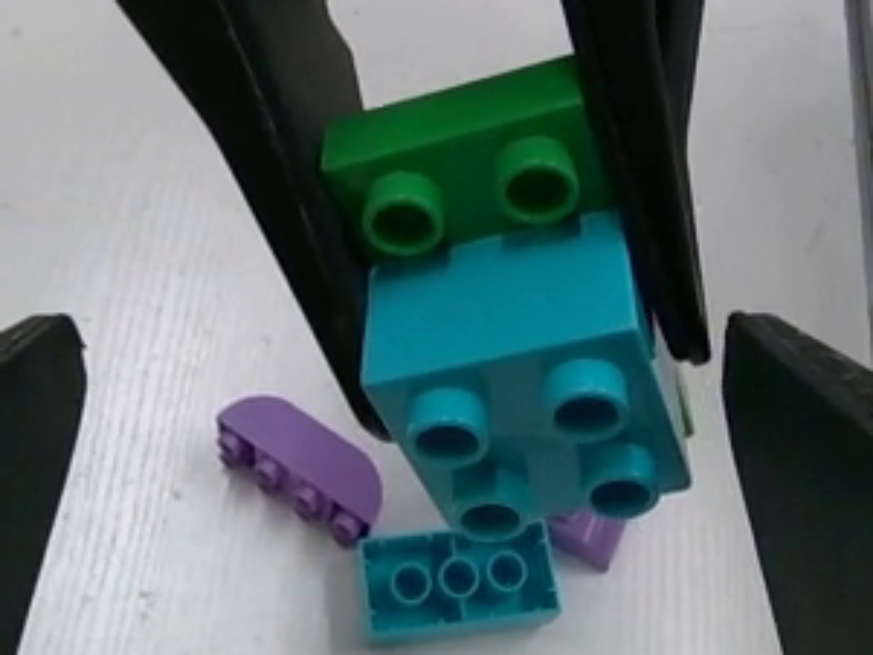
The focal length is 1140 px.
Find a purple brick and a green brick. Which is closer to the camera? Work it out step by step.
Purple brick: pixel (297, 459), depth ≈ 37.6 cm
Green brick: pixel (477, 157), depth ≈ 12.9 cm
Compare the depths: 12.9 < 37.6
Closer: green brick
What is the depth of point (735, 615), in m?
0.40
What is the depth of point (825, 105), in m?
0.52
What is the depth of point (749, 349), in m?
0.14
